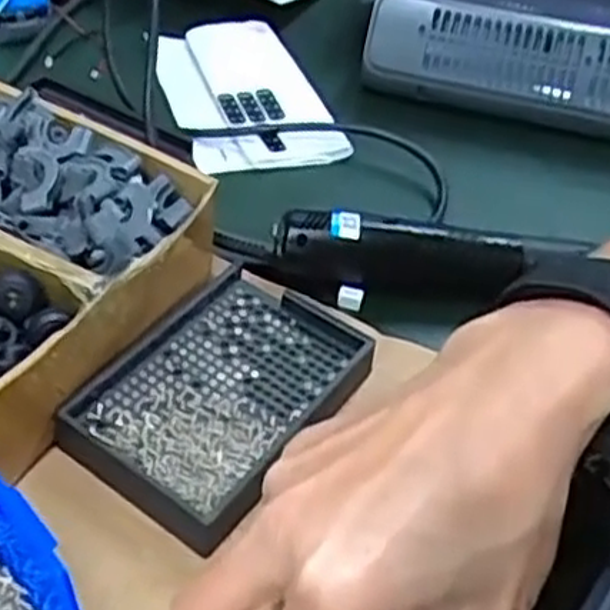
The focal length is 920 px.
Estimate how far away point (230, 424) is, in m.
0.431
